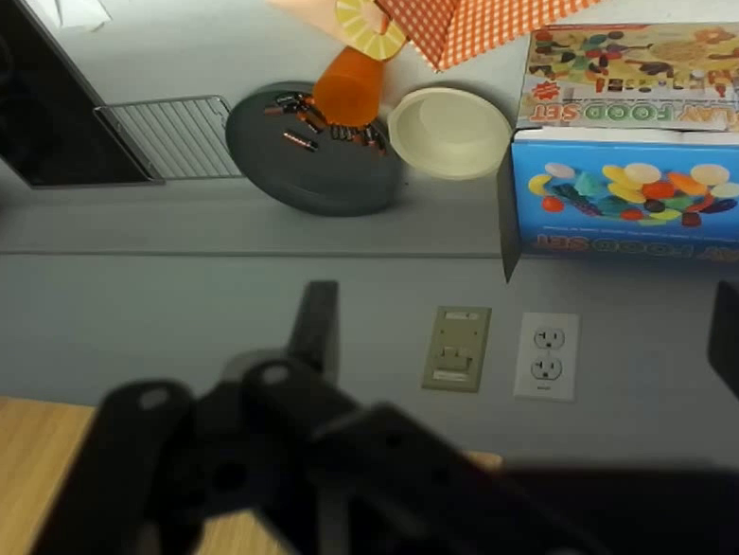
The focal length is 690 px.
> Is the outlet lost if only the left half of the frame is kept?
Yes
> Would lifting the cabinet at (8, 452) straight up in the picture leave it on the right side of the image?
No
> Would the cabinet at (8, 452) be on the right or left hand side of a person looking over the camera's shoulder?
Left
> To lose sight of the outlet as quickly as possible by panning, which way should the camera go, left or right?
Left
